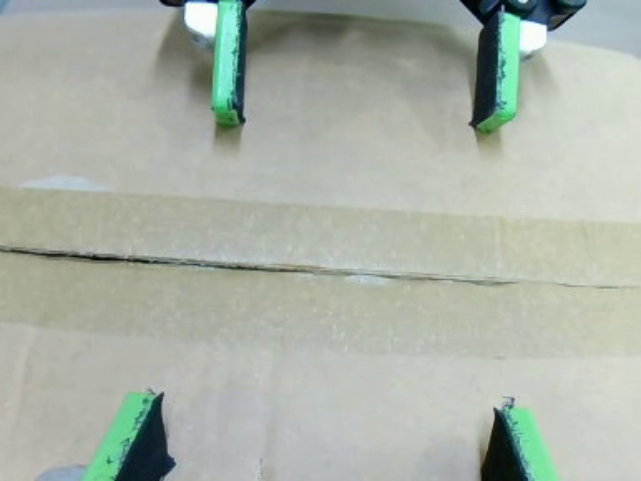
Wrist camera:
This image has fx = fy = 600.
Compared with the box at 249,344, the point at 93,106 is farther from the lens by 4.6 centimeters.
Going straight from the point at 303,38 to the box at 249,344 covers 13.9 centimeters.
Between the point at 484,213 and the point at 226,475, the one lying at greater depth is the point at 484,213.
The point at 616,242 has a depth from the camera of 20.3 centimeters.
The point at 303,38 is at a depth of 24.5 centimeters.
Going straight from the point at 93,106 to the point at 616,242 covers 20.0 centimeters.
Looking through the camera, the point at 308,218 is about 19.6 centimeters away.
The point at 226,475 and the point at 294,201 are 9.1 centimeters apart.
